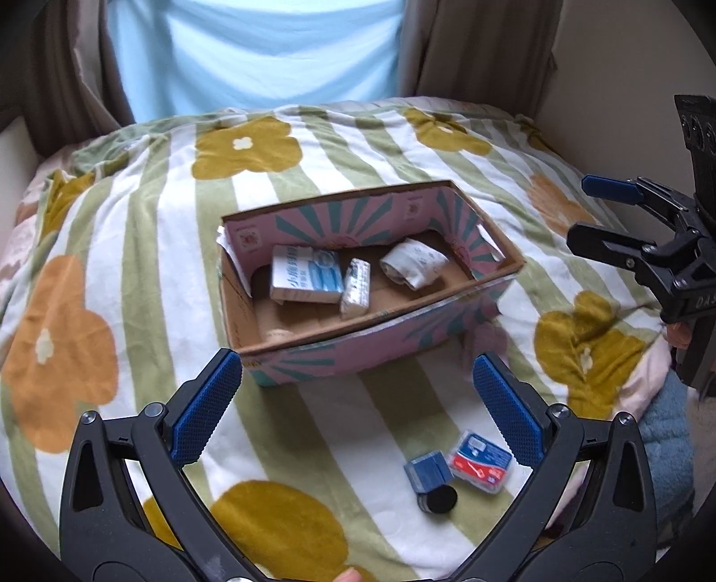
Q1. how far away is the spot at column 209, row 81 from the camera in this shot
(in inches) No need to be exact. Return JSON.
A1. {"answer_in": 27}

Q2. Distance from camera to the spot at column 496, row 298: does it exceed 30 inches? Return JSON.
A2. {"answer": false}

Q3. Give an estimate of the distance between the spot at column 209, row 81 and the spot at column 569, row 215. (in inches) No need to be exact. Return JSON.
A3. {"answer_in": 48}

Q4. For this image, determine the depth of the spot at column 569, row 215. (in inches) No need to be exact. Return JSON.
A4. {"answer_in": 22}

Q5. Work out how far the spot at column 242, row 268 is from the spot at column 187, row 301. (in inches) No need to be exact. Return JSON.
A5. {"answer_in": 3}

